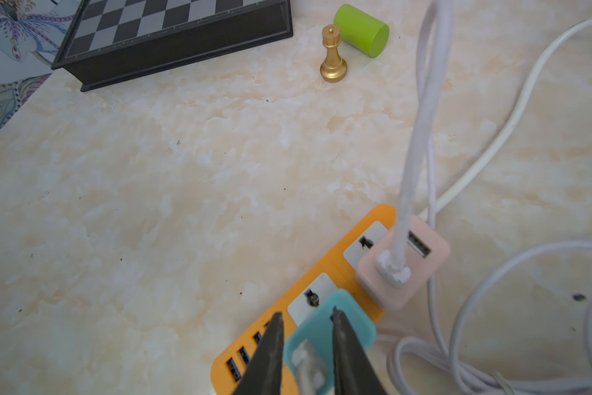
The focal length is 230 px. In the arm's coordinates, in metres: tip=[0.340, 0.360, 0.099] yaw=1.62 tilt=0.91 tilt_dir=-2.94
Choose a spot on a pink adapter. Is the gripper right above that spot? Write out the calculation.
Pink adapter: pixel (428, 250)
Where the gripper would land: (310, 327)
Offset right in the image ~ 0.055 m
Offset up in the image ~ 0.030 m
Image right, in the arm's axes = (cos(yaw), sin(yaw)) = (cos(1.62), sin(1.62)) = (-0.049, 0.999)
Image up, in the arm's axes = (-sin(yaw), cos(yaw)) = (-0.999, -0.049)
Move = offset right * image right + offset up * image up = 0.055 * (-0.049, 0.999) + 0.030 * (-0.999, -0.049) = (-0.033, 0.053) m
New position = tip + move = (0.340, 0.360) + (-0.033, 0.053) = (0.307, 0.413) m
Length of the move = sqrt((-0.033)**2 + 0.053**2) = 0.062 m
Lined up (within 0.02 m)? 0.062 >= 0.02, so no
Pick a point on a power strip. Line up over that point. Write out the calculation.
Power strip: pixel (330, 276)
Where the gripper would land: (310, 327)
Offset right in the image ~ 0.005 m
Offset up in the image ~ 0.025 m
Image right, in the arm's axes = (cos(yaw), sin(yaw)) = (cos(1.62), sin(1.62)) = (-0.049, 0.999)
Image up, in the arm's axes = (-sin(yaw), cos(yaw)) = (-0.999, -0.049)
Move = offset right * image right + offset up * image up = 0.005 * (-0.049, 0.999) + 0.025 * (-0.999, -0.049) = (-0.025, 0.004) m
New position = tip + move = (0.340, 0.360) + (-0.025, 0.004) = (0.315, 0.364) m
Length of the move = sqrt((-0.025)**2 + 0.004**2) = 0.025 m
Lined up already (within 0.02 m)? 0.025 >= 0.02, so no
